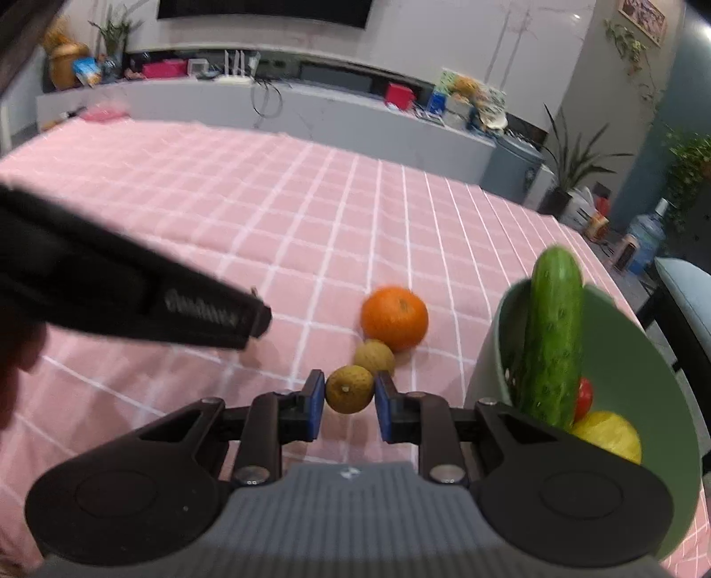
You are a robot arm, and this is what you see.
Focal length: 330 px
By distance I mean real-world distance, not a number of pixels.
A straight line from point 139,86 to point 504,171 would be 1.95m long.
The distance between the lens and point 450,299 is 0.28m.
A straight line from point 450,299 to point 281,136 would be 0.40m long.
